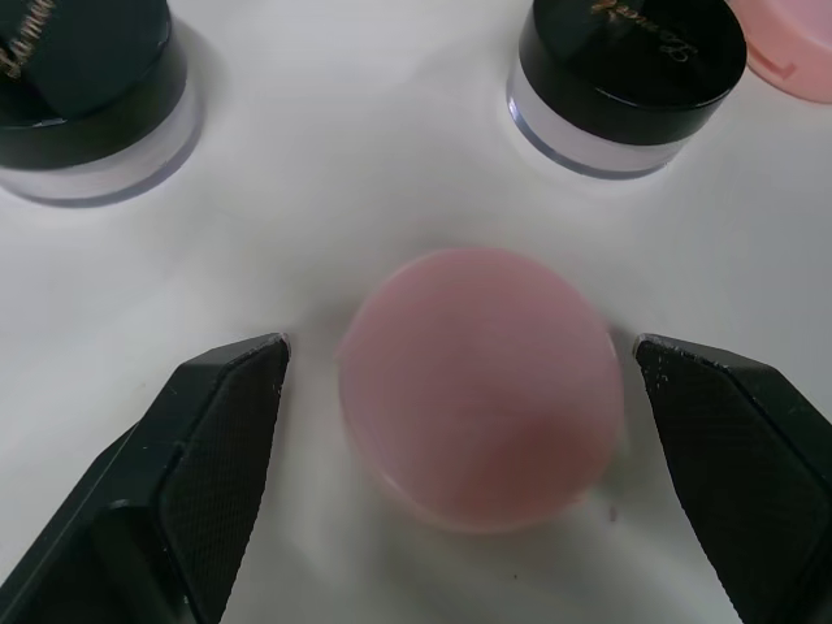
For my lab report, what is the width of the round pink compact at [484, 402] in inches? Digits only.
1.9
